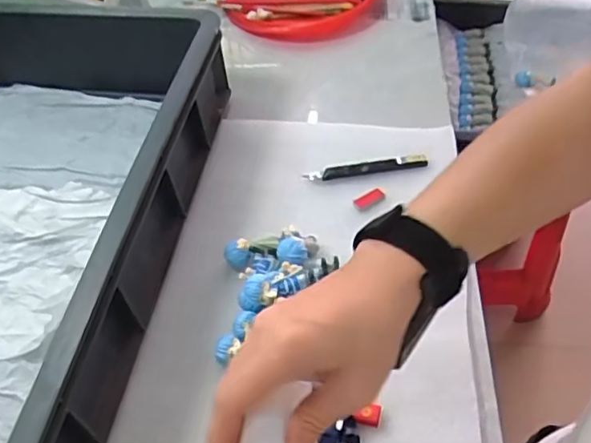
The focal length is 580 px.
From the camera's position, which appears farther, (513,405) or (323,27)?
(513,405)

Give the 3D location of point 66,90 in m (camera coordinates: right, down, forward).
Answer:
(-0.305, -0.175, 0.759)

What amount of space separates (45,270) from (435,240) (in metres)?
0.428

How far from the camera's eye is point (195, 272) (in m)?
0.589

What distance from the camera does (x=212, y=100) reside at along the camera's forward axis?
0.691 meters

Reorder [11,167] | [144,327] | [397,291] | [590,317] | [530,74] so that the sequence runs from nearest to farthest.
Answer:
[397,291], [144,327], [11,167], [530,74], [590,317]

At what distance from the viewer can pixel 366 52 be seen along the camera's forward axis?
2.553 ft

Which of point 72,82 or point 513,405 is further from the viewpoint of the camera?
point 513,405

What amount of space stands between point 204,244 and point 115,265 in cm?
13.7

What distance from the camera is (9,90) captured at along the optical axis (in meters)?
0.779

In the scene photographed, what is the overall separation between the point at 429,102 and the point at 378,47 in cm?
10.4

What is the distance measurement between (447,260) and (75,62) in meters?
0.593

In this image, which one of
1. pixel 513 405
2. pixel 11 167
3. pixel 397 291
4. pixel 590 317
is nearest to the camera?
pixel 397 291

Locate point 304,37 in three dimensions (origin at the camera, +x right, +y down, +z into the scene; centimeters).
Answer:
(1.3, -26.2, 81.0)

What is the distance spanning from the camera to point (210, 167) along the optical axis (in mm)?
655

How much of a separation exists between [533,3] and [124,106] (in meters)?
0.798

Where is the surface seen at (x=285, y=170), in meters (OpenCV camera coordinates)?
(-0.012, -0.060, 0.669)

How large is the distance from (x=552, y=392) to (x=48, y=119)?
3.592ft

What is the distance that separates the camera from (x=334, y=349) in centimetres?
28.2

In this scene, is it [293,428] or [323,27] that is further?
[323,27]

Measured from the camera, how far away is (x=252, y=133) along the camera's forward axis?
0.704 metres

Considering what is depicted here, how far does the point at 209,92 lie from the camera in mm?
686

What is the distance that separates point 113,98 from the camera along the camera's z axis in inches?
29.49
